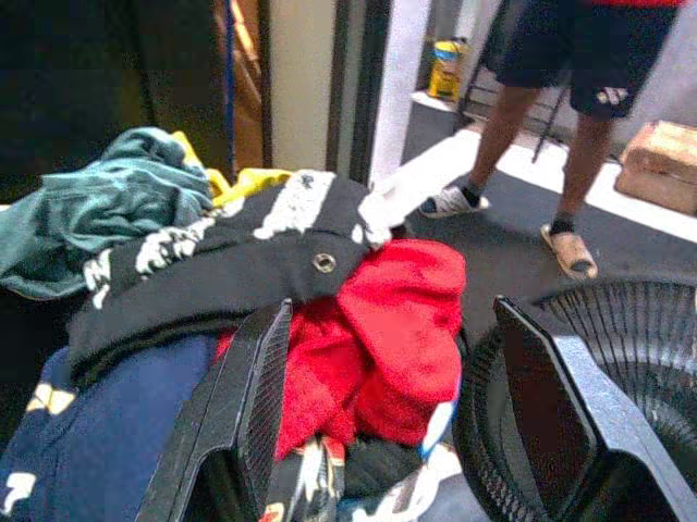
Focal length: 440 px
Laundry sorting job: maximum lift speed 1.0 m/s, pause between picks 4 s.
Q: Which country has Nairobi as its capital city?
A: Kenya
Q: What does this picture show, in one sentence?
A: A gripper is held over a heap of mixed clothing beside a black ribbed container, with a person's legs visible in the background.
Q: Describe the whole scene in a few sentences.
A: A pile of crumpled clothes in teal, black, red, navy and yellow fills the left and middle of the view, with two dark gripper fingers in front of it. A round black basket-like object with ribbed sides sits at the right. Behind it, a person in dark shorts and mismatched-looking footwear stands on a dark floor.
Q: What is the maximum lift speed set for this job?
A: 1.0 m/s
Q: Depth to pixel <69, 498>, please.
A: From the lens, pixel <69, 498> is about 8.8 in away.
